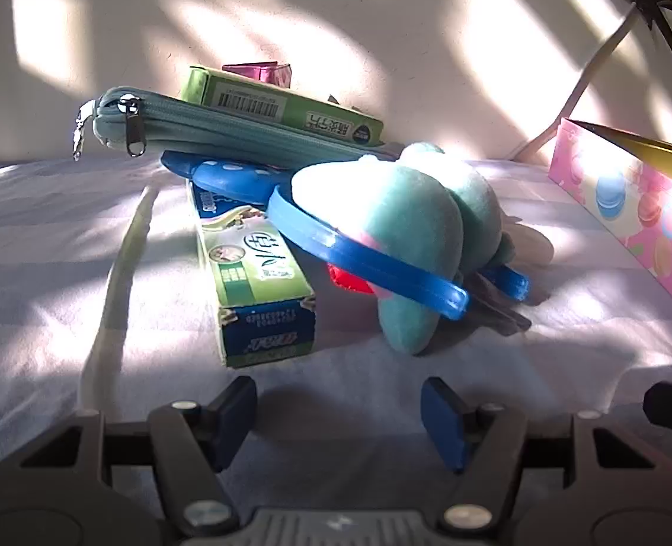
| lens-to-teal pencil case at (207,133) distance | 21.5 cm |
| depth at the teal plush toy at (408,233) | 17.2 cm |
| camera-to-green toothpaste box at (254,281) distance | 17.8 cm |
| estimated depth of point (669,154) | 44.3 cm |
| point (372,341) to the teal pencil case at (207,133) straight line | 13.4 cm |
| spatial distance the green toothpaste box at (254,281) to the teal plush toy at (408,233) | 6.5 cm |
